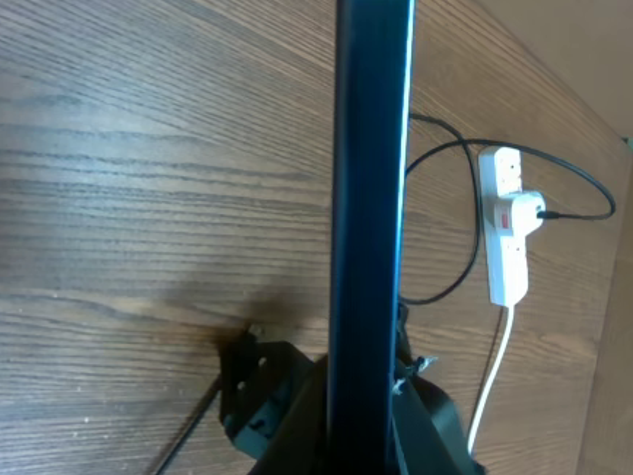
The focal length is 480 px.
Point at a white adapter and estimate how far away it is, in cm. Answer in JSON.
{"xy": [514, 206], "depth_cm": 54.6}
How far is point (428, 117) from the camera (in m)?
0.51
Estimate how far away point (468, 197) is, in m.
0.57
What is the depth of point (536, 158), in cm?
67.3
